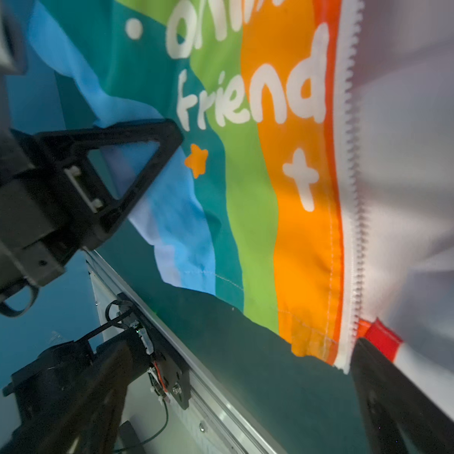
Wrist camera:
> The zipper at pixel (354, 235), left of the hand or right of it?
Right.
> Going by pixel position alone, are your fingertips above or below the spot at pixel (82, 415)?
Above.
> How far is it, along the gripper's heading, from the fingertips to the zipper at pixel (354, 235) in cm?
Roughly 3.8cm.
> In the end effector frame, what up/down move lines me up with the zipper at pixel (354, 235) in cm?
Up by 2.3cm.
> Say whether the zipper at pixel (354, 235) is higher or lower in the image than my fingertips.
Higher.
